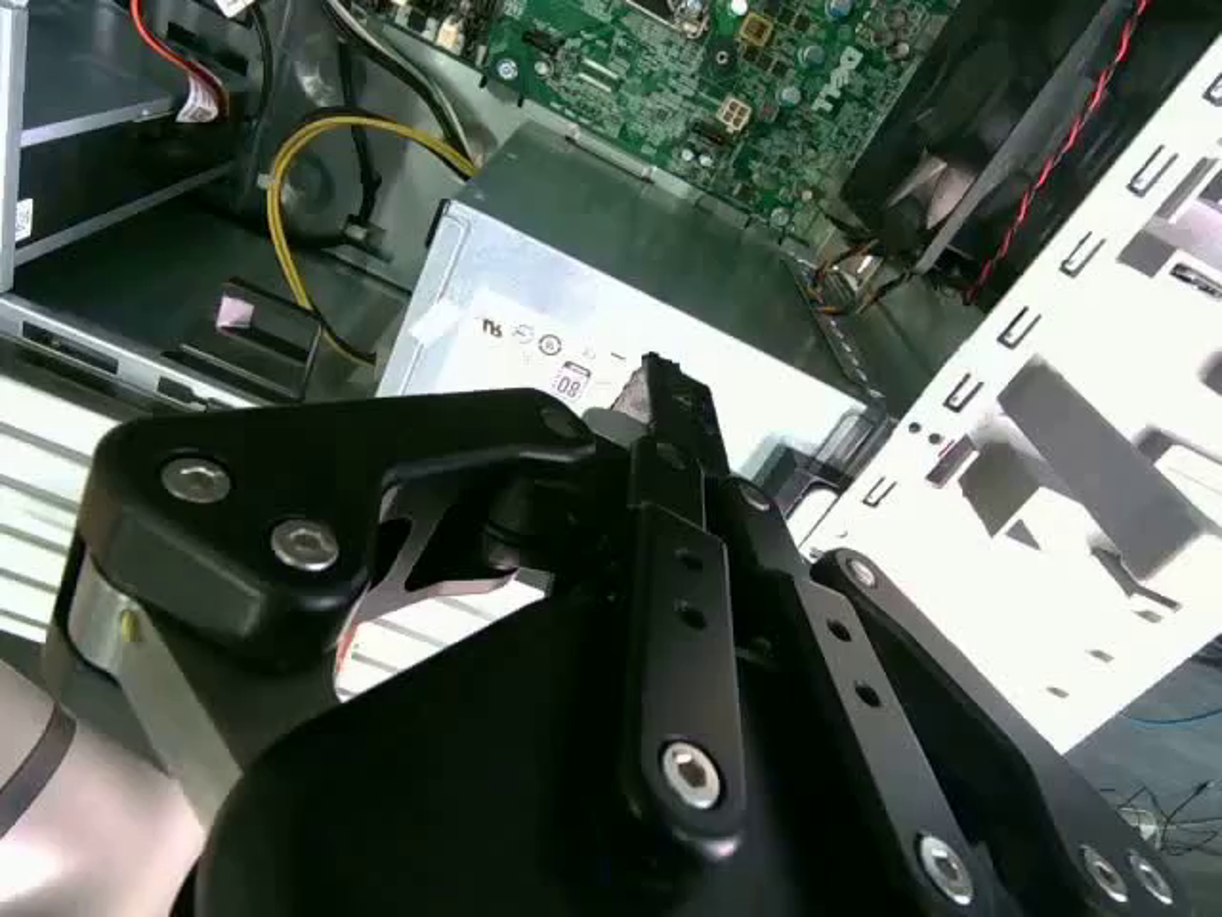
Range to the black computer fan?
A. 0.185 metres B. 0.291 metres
A
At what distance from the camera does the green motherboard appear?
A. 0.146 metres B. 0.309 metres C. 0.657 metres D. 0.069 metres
B
